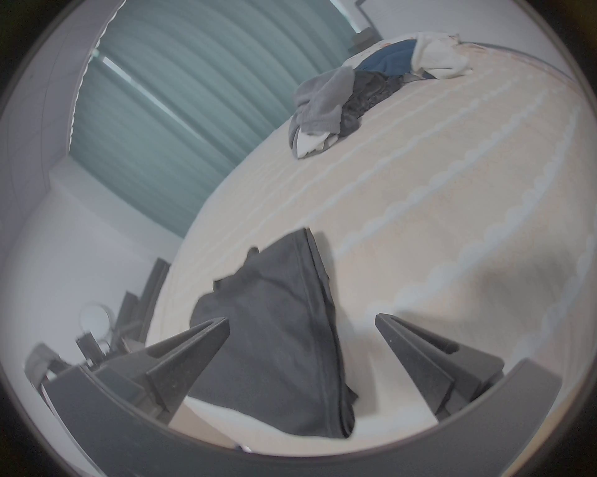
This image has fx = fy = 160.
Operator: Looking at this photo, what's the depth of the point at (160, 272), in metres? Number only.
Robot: 1.875
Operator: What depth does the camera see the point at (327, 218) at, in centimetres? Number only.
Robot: 20.2
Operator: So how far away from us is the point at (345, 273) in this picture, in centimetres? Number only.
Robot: 14.7
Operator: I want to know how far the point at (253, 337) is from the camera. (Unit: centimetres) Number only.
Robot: 15.7
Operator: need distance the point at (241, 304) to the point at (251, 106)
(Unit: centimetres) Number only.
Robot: 161.6
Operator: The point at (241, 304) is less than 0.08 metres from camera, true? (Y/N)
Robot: N
